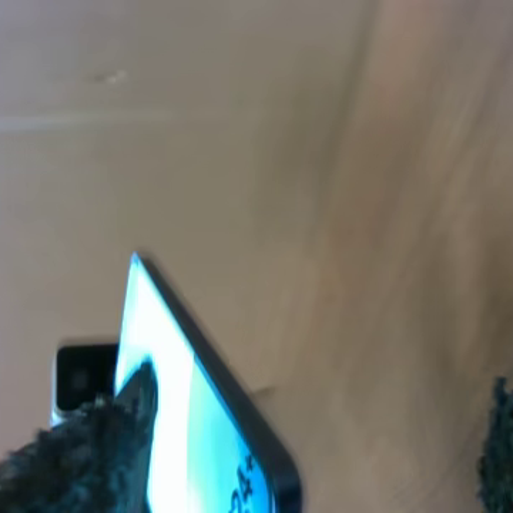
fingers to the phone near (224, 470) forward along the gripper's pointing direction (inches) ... 0.3
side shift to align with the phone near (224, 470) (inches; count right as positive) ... -0.9
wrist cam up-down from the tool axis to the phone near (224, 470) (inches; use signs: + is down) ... +0.9
